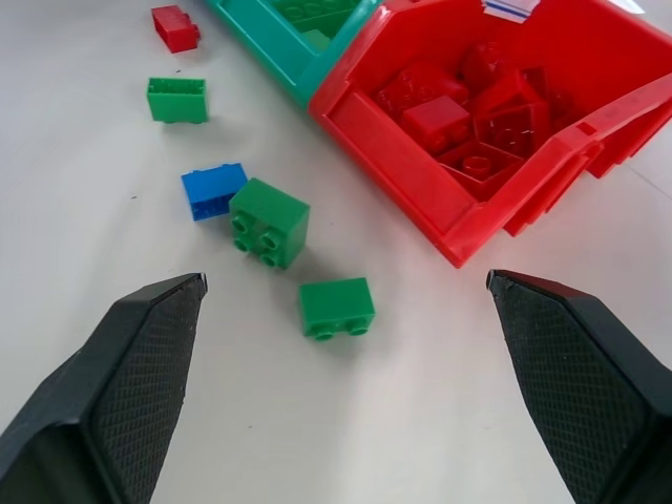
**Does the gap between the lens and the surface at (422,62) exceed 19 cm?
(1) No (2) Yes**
(2) Yes

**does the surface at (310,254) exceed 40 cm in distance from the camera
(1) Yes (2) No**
(2) No

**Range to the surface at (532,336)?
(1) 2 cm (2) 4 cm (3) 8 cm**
(3) 8 cm

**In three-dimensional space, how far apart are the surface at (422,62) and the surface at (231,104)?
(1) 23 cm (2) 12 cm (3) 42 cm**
(2) 12 cm

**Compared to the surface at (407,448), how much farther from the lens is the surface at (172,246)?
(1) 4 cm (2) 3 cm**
(1) 4 cm

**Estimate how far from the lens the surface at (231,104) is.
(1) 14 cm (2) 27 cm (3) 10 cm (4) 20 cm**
(2) 27 cm

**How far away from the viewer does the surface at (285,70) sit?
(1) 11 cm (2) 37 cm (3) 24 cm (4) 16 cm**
(3) 24 cm

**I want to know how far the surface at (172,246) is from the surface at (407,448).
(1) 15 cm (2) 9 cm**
(1) 15 cm

